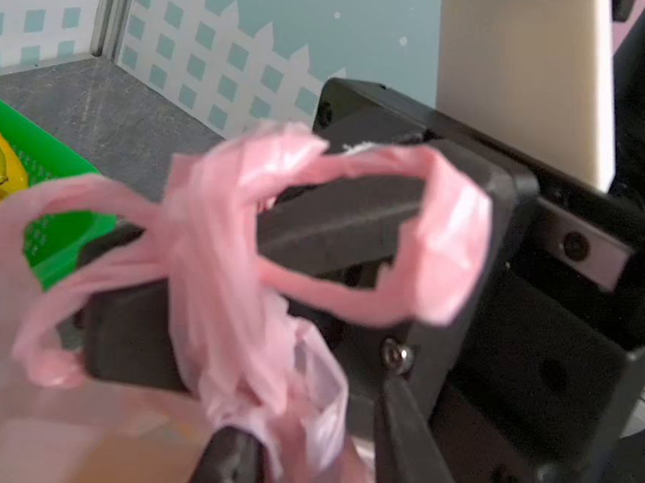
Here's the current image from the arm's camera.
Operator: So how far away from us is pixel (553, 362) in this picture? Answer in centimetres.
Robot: 11.2 cm
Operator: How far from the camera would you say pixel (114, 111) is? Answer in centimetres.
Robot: 64.0 cm
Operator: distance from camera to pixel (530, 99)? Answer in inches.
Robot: 4.6 in
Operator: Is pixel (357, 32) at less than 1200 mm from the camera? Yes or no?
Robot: yes
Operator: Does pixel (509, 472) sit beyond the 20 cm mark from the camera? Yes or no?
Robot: no
